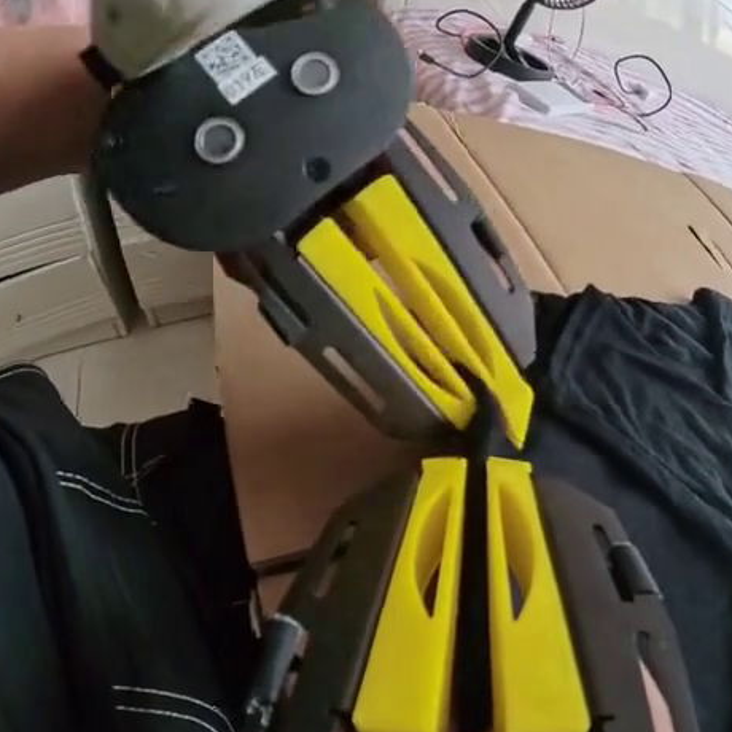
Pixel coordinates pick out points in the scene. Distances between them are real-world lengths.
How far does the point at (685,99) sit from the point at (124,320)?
about 2223 millimetres
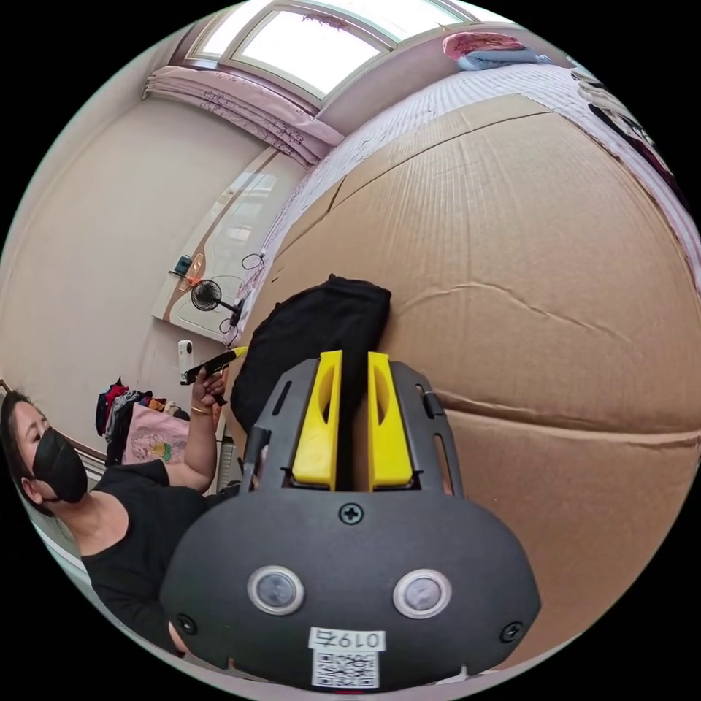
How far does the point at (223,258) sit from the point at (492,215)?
about 2162 millimetres
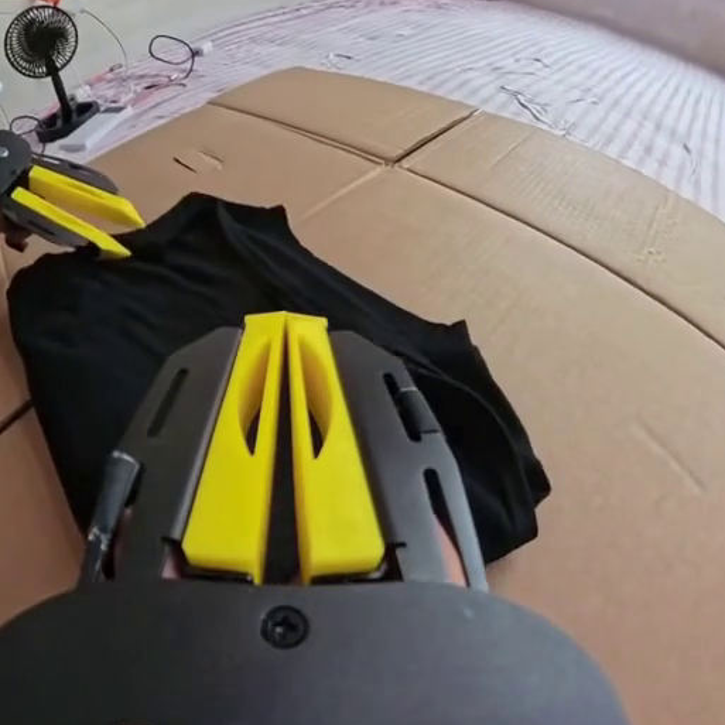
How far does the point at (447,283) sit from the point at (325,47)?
about 1259 millimetres
